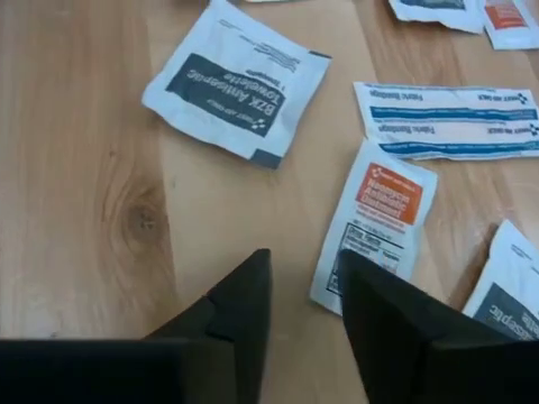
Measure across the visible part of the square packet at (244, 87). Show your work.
True size ≈ 4.8 cm
Edge pixels: (175, 50), (300, 118)
Size in the image = √((300 - 175)² + (118 - 50)²) = 142 px
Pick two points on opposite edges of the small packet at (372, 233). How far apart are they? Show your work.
True size ≈ 3.3 cm
Edge pixels: (332, 218), (418, 250)
Size in the image = √((418 - 332)² + (250 - 218)²) = 92 px
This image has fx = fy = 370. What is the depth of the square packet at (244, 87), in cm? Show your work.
Depth = focal length × true size / size in the image = 370 × 4.8 / 142 = 12.5 cm
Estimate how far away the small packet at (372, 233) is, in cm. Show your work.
Depth = focal length × true size / size in the image = 370 × 3.3 / 92 = 13.3 cm
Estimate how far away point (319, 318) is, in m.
0.112
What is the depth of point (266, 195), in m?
0.118
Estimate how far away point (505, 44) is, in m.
0.171
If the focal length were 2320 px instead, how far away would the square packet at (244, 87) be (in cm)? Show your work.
Depth = focal length × true size / size in the image = 2320 × 4.8 / 142 = 78.4 cm
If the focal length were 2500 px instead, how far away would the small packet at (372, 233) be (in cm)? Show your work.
Depth = focal length × true size / size in the image = 2500 × 3.3 / 92 = 89.7 cm
